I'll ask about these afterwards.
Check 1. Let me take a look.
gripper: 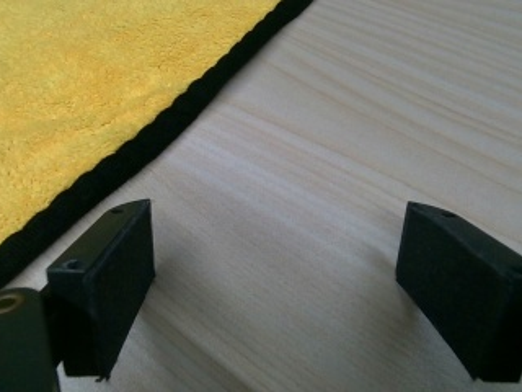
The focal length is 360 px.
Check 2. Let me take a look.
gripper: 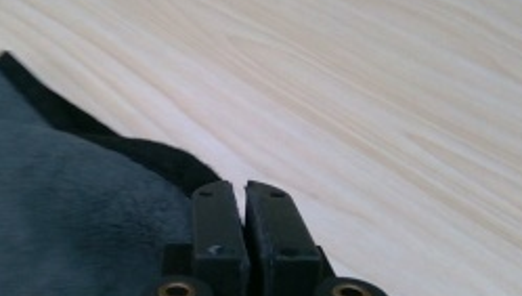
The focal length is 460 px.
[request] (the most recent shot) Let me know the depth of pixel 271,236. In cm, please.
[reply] 8.0
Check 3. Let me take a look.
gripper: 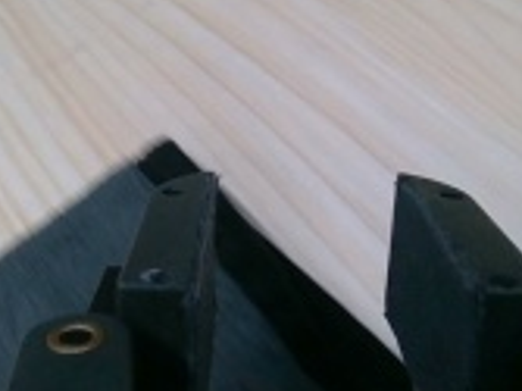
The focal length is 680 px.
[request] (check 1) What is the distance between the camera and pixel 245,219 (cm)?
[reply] 11.5
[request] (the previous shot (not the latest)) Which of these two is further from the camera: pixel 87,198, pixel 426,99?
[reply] pixel 426,99
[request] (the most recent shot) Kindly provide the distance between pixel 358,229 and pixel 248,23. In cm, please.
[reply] 7.7
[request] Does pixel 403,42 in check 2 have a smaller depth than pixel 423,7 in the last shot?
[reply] no
